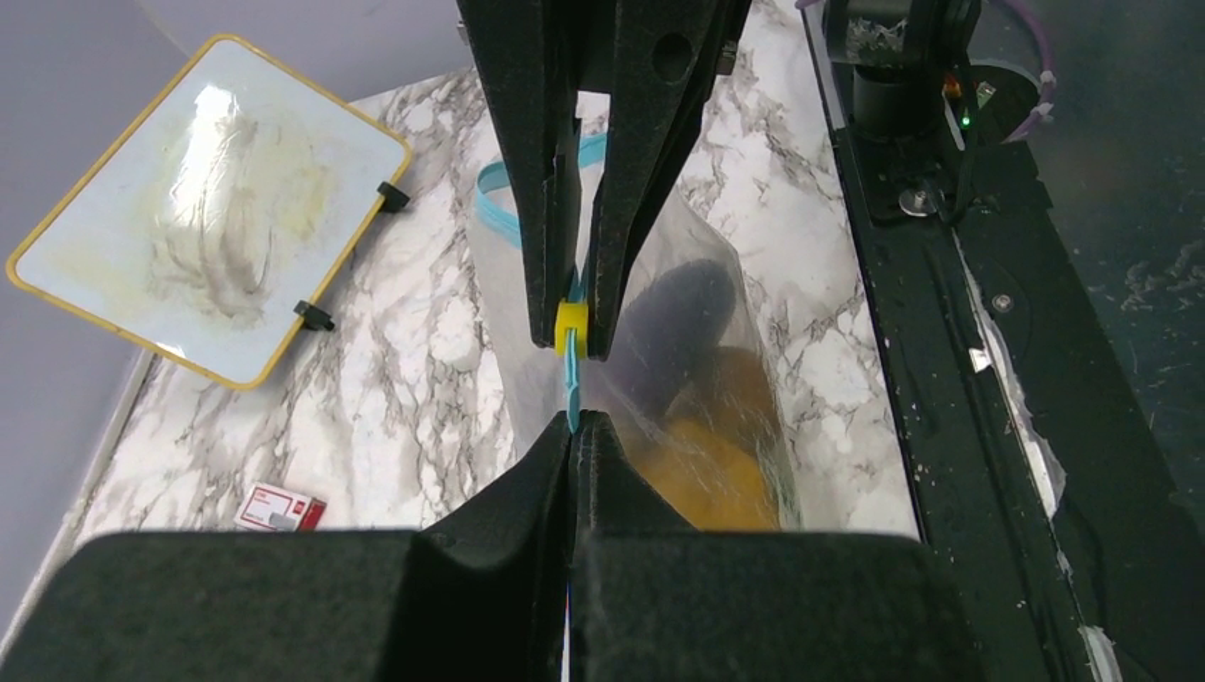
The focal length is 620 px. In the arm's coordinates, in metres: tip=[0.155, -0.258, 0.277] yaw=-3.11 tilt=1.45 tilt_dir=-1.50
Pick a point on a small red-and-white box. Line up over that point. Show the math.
Small red-and-white box: at (277, 510)
Going straight down, the gripper lands at: (742, 607)
Error right in the picture ≈ -0.350 m
Error up in the picture ≈ 0.089 m
Picture right, in the arm's axes = (cos(yaw), sin(yaw)) = (cos(-3.11), sin(-3.11)) = (-1.000, -0.032)
Picture up, in the arm's axes = (-sin(yaw), cos(yaw)) = (0.032, -1.000)
Move = error right × picture right + error up × picture up = -0.350 × (-1.000, -0.032) + 0.089 × (0.032, -1.000) = (0.353, -0.078) m
Goal = tip + move = (0.155, -0.258) + (0.353, -0.078) = (0.508, -0.336) m
Length of the move = √(0.353² + (-0.078)²) = 0.362 m
Lined up before the move (within 0.02 m)? 0.362 ≥ 0.02, so no
